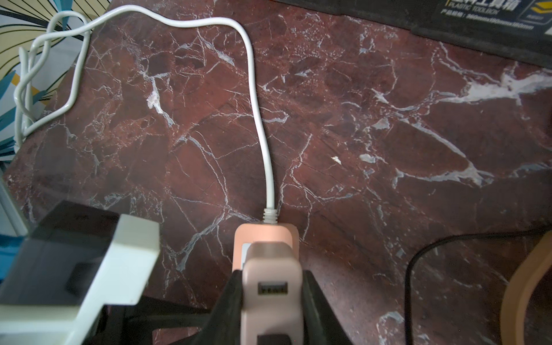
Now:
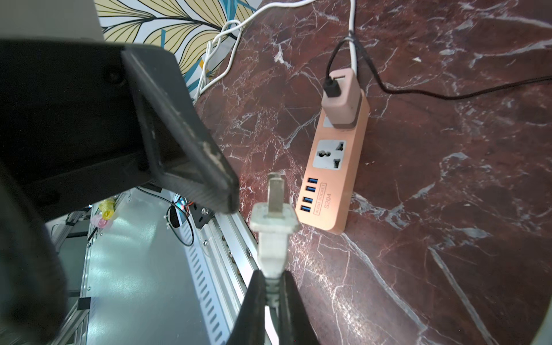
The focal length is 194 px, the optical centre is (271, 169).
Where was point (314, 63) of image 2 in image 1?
[208, 129]
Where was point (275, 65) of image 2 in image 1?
[150, 114]
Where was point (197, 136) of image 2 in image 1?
moved
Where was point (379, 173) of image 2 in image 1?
hidden
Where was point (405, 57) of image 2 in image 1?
[323, 152]
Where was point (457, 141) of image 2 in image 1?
[391, 295]
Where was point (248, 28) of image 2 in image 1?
[101, 33]
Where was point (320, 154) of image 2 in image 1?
hidden
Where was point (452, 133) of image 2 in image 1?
[386, 282]
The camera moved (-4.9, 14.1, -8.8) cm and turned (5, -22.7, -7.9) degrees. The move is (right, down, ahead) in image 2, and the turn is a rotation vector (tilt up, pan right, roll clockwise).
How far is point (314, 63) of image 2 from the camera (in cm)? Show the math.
Same point in image 1: (208, 129)
Lens distortion: small, but non-square pixels can throw off triangulation
Depth by eye ≈ 33.1 cm
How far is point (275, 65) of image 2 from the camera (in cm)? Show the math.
Same point in image 1: (150, 114)
Lens distortion: small, but non-square pixels can throw off triangulation
Depth by eye ≈ 39.7 cm
